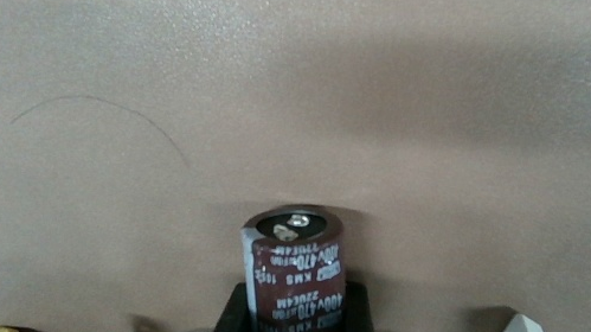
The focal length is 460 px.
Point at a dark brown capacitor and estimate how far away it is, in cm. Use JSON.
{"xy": [293, 278], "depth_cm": 12.4}
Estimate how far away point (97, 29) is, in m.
0.14
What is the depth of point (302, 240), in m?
0.13
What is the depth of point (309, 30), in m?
0.14
